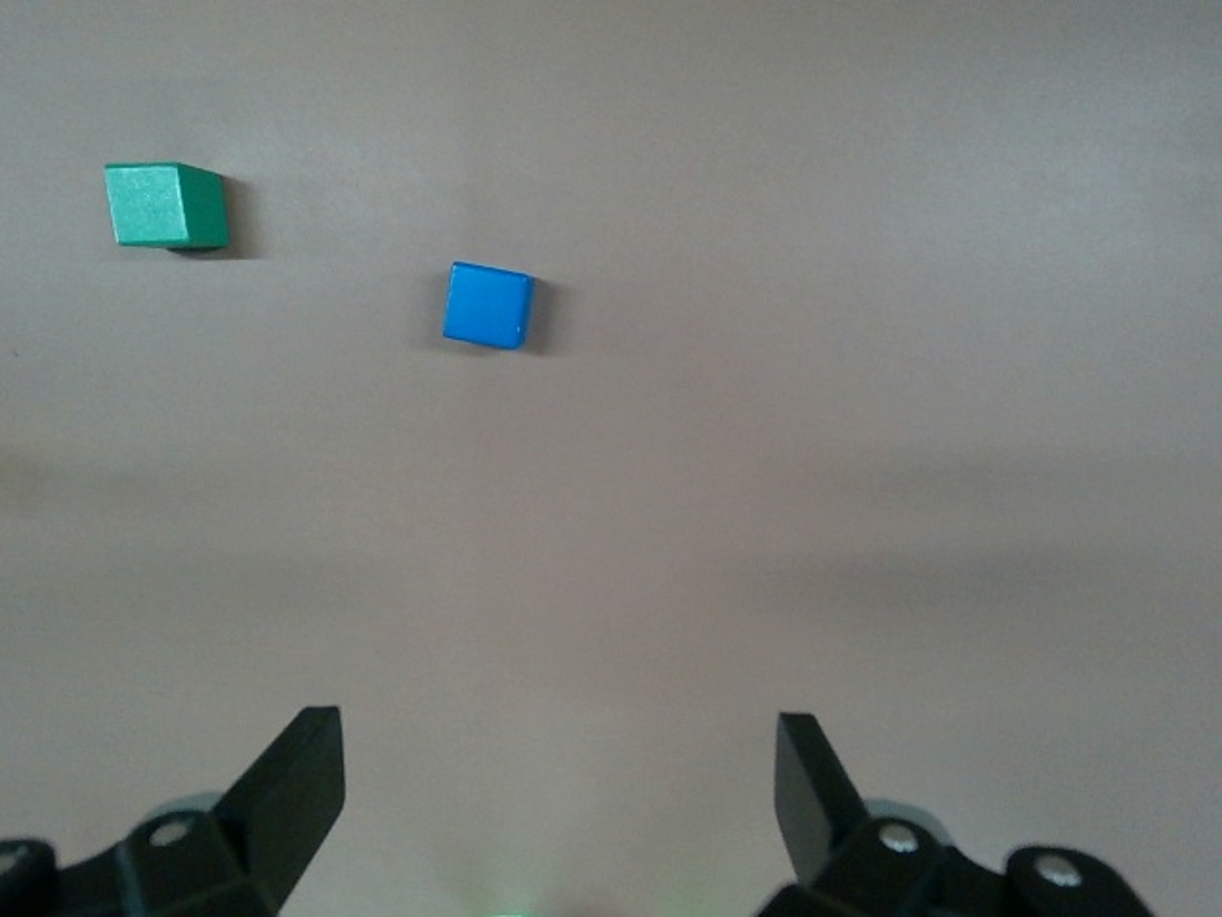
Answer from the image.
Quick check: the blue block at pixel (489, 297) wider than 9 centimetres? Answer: No.
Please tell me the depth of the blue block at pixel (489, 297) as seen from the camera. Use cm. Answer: 47.3 centimetres.
